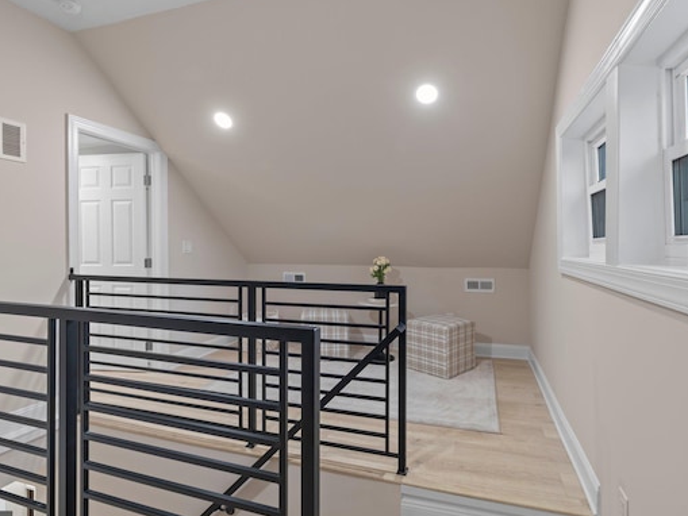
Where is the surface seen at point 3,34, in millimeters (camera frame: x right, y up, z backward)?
(-2200, 1448, -2846)

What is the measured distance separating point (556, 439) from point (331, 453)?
1.29 meters

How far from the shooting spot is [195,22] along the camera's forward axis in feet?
9.95

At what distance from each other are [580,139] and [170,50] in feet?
9.56

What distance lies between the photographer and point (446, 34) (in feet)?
8.87

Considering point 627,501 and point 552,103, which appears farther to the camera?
point 552,103

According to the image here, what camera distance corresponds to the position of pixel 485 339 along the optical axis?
4.39m

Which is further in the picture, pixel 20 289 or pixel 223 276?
pixel 223 276

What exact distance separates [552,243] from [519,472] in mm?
1545

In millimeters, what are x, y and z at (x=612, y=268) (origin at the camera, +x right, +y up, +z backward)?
(970, -36, -1556)

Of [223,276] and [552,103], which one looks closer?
[552,103]

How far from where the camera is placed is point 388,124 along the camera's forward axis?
3274 mm

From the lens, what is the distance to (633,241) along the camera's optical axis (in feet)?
4.95

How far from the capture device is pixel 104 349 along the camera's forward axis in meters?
1.40

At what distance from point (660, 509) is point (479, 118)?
8.31 feet

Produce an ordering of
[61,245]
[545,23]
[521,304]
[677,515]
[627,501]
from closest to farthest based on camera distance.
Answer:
[677,515], [627,501], [545,23], [61,245], [521,304]

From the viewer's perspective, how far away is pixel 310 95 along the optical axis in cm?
326

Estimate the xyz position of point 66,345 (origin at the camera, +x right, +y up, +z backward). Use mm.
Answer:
(-849, -267, -1358)

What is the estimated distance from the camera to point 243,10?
9.44 ft

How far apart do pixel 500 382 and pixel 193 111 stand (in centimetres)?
339

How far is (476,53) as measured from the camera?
2758mm

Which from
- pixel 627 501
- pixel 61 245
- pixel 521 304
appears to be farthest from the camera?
pixel 521 304

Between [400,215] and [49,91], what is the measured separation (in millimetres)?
2876
